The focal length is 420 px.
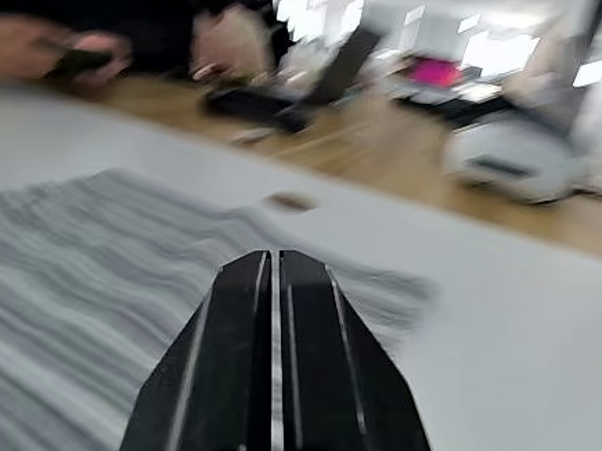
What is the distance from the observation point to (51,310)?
0.698 feet

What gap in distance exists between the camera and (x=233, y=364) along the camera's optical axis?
61 millimetres

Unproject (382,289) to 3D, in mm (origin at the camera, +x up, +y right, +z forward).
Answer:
(-45, 56, 291)

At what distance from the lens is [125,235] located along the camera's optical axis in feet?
0.965

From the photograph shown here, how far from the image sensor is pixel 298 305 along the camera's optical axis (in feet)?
0.233

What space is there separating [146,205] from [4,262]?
0.118 m

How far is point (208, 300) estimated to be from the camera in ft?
0.250

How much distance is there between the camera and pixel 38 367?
0.180m

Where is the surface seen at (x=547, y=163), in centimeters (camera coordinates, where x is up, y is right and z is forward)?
(7.7, 31.1, 55.1)

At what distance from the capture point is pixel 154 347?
0.203 metres

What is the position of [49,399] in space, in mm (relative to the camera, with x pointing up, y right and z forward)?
(-72, -104, 167)

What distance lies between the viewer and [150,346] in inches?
8.00

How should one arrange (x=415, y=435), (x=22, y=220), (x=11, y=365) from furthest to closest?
(x=22, y=220) > (x=11, y=365) > (x=415, y=435)

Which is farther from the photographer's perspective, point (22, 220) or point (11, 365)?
point (22, 220)

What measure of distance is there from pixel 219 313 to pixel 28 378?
15.6cm

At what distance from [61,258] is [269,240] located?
144 mm

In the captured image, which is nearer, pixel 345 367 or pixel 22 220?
pixel 345 367

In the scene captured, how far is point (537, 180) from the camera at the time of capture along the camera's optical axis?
0.554 metres

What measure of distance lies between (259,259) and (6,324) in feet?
0.588

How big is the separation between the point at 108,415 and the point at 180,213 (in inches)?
7.72

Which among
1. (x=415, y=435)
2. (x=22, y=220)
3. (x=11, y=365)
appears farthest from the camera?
(x=22, y=220)

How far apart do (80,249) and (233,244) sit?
0.336 ft
